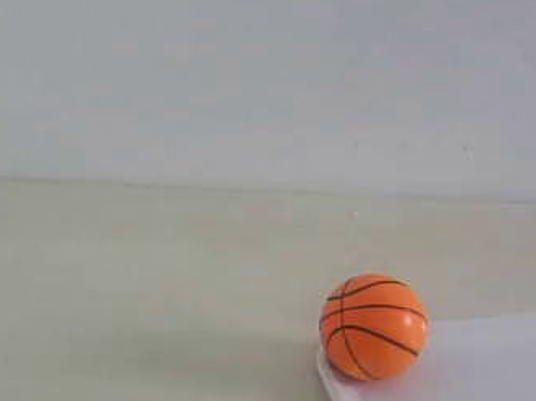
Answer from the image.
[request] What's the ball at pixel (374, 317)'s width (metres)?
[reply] 0.058 metres
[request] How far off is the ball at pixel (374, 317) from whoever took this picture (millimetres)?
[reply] 418 millimetres
